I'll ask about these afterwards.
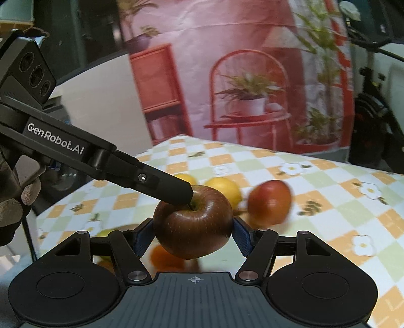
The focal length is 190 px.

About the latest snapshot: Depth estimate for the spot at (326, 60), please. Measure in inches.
27.0
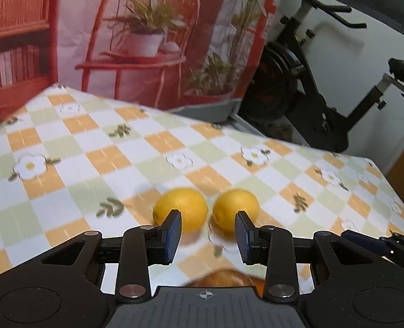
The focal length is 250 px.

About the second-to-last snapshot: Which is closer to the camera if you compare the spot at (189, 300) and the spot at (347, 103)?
spot at (189, 300)
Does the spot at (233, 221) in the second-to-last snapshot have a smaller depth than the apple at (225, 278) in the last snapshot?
yes
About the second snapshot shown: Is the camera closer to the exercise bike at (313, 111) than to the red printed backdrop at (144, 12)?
no
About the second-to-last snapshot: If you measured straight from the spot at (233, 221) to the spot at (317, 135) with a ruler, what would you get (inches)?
42.1
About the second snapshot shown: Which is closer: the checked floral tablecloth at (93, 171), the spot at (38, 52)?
checked floral tablecloth at (93, 171)
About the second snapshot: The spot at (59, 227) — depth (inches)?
10.2
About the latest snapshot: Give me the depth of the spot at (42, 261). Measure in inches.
2.8
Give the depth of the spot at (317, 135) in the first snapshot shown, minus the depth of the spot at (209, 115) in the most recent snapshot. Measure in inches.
-16.7
